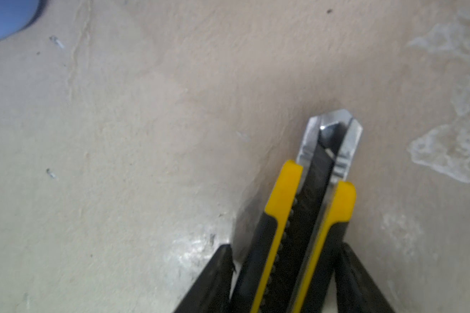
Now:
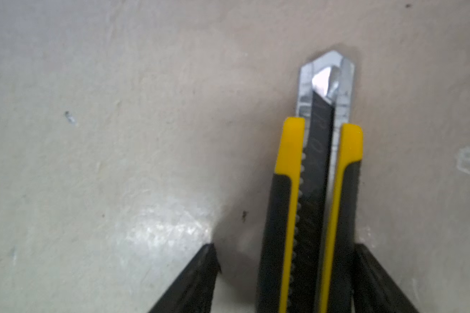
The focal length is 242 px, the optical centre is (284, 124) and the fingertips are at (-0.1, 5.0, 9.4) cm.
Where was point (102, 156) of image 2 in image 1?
[82, 203]
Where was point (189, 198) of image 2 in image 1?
[160, 230]
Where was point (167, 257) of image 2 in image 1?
[151, 286]
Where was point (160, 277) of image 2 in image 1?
[149, 305]
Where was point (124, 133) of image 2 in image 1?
[96, 180]
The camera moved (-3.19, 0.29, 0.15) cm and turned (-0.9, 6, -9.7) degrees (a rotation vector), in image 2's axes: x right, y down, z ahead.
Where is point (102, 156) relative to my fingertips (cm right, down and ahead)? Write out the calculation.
In image 1: (82, 203)
Lens distortion: small
With the camera's turn undone = (82, 203) rotated by (0.9, -6, 9.7) degrees = (24, 166)
Disparity in x = 24 - 102 = -78 px
Pixels from centre = 24 - 284 = -260 px
Depth = (focal length · move right - pixels from centre · move ahead) / disparity = (242 · (-3.19) - (-260) · 0.15) / (-78) = (-771.98 - (-39)) / (-78) = -732.98 / (-78) = 9.4 cm
Right of the camera = (x - centre x) · depth / focal length = (102 - 284) · 9.4 / 242 = -7.1 cm
Down from the camera = (y - centre y) · depth / focal length = (156 - 124) · 9.4 / 242 = 1.2 cm
Offset = (right, down, depth) - fingertips = (-7.1, 1.2, 9.4) - (-0.1, 5.0, 9.4) = (-7.0, -3.8, 0.0) cm
Would the fingertips close on that exact spot? no
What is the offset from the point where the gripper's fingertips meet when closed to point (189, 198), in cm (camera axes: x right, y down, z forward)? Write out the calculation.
In image 1: (160, 230)
Lens distortion: small
With the camera's turn undone = (160, 230) rotated by (0.9, -6, 9.7) degrees = (110, 206)
Disparity in x = 110 - 189 = -79 px
Pixels from centre = 110 - 284 = -174 px
Depth = (focal length · move right - pixels from centre · move ahead) / disparity = (242 · (-3.19) - (-174) · 0.15) / (-79) = (-771.98 - (-26.1)) / (-79) = -745.88 / (-79) = 9.4 cm
Right of the camera ≈ -3.7 cm
Down from the camera ≈ 2.7 cm
Offset = (right, down, depth) - fingertips = (-3.7, 2.7, 9.4) - (-0.1, 5.0, 9.4) = (-3.6, -2.3, 0.0) cm
Would the fingertips close on that exact spot? no
